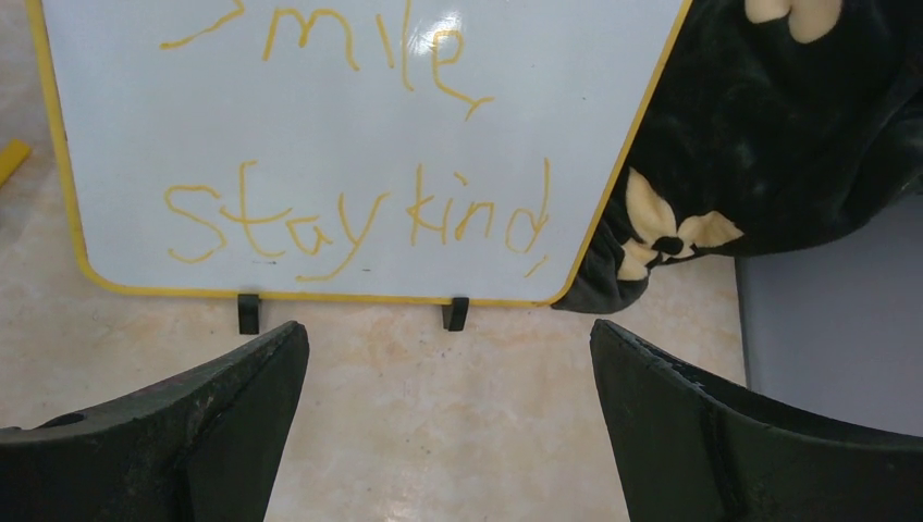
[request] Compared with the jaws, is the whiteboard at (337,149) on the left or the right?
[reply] left
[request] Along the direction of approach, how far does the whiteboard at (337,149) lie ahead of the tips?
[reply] 15.9 cm
